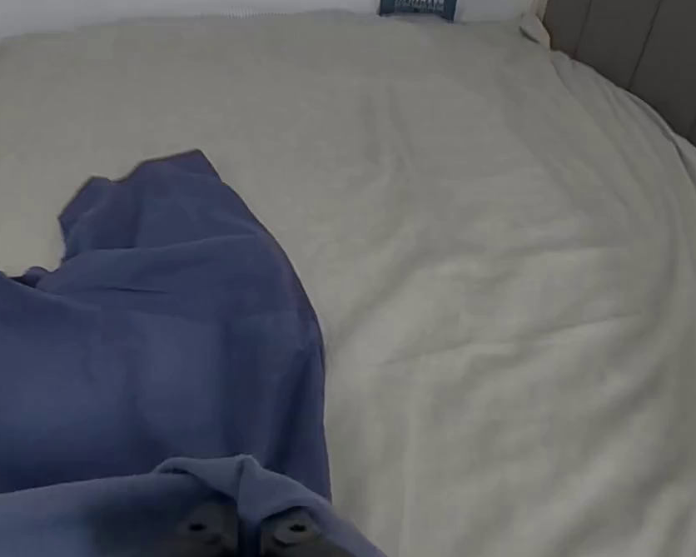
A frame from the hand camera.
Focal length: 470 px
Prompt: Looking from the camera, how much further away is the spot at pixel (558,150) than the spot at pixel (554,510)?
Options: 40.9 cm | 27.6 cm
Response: 27.6 cm

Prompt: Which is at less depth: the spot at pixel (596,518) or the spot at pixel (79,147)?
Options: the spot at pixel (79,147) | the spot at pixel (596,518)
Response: the spot at pixel (596,518)

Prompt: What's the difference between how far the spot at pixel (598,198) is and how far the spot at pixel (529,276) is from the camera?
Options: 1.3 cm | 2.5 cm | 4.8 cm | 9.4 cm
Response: 9.4 cm

